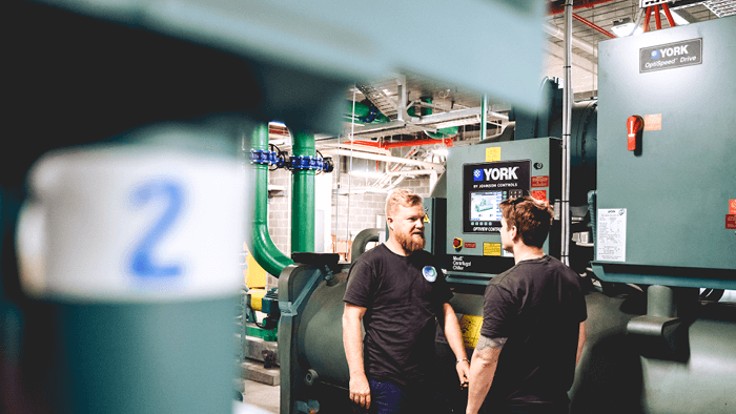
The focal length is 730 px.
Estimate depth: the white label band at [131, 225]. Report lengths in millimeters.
649

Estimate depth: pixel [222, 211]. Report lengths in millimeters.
656

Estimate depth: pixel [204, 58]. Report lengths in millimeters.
651

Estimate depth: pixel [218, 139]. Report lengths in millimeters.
655

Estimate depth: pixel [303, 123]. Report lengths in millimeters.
660

